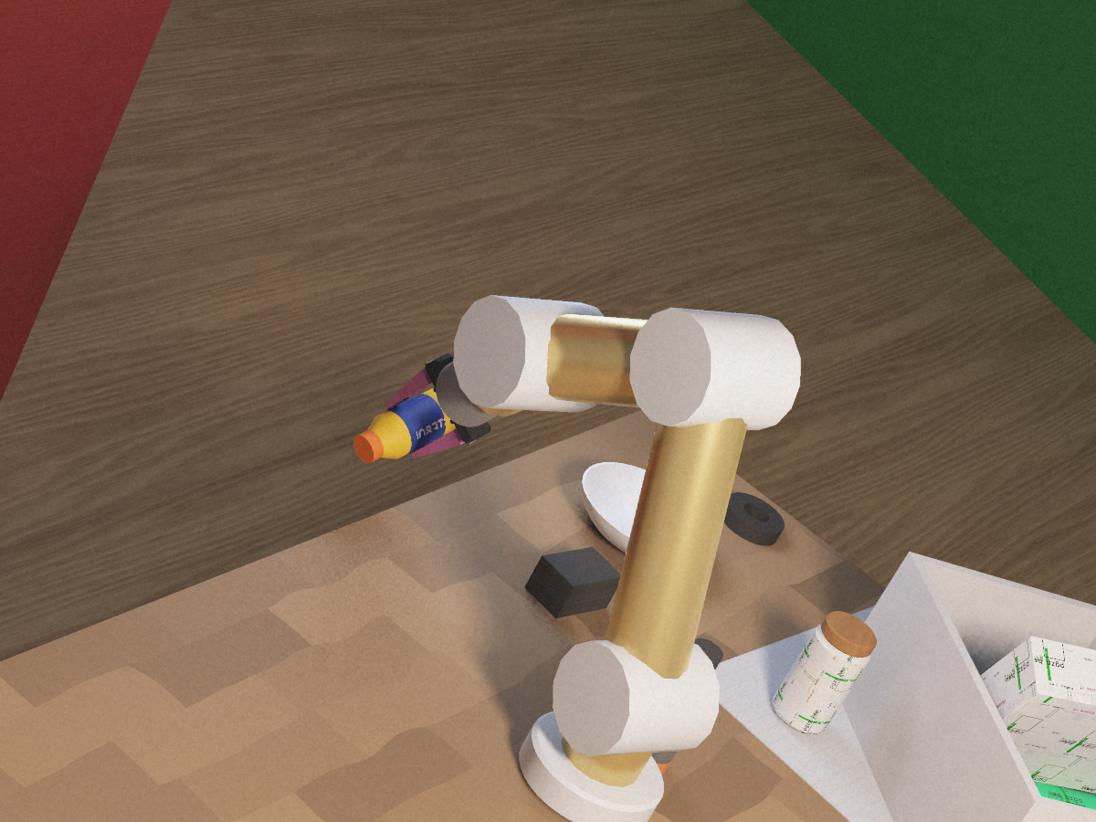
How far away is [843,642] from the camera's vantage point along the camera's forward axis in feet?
8.725

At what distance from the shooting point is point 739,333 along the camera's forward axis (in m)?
2.323

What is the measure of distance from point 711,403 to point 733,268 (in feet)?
11.299

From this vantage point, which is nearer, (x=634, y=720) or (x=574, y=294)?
(x=634, y=720)

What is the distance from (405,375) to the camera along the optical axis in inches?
183.99

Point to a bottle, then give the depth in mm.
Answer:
[404, 428], 2658 mm

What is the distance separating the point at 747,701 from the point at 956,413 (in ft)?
9.791

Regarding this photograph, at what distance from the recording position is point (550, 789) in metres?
2.407

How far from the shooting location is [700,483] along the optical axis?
2.343 metres

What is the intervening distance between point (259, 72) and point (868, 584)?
273.8 cm

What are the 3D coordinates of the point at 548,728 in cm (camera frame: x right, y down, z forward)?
(0.0, 28.7, 245.5)

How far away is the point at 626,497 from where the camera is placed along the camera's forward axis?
2.935m

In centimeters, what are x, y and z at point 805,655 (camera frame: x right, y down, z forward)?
(25.5, 24.2, 269.0)

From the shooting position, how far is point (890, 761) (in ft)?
8.811

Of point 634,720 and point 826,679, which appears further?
point 826,679

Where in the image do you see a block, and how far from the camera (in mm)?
[574,582], 2676 mm

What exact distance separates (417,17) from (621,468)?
334.0 centimetres

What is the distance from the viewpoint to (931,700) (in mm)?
2650

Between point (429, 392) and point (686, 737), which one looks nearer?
point (686, 737)
